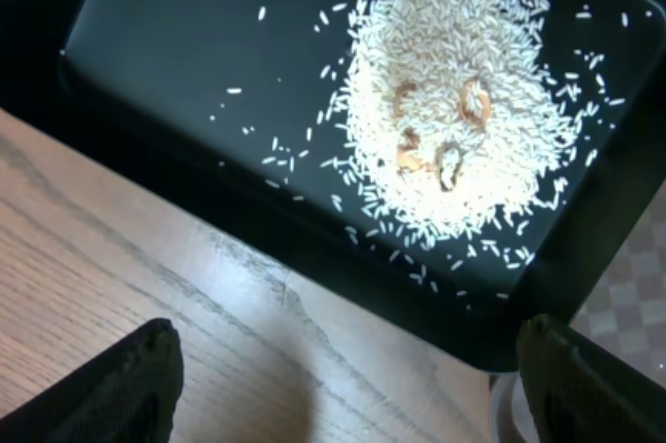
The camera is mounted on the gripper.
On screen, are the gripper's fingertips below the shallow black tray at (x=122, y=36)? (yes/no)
yes
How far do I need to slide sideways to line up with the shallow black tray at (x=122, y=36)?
0.108 m to the left
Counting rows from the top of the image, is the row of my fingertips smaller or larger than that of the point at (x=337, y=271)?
larger
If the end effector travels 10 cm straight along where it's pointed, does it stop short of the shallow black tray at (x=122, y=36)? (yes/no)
yes
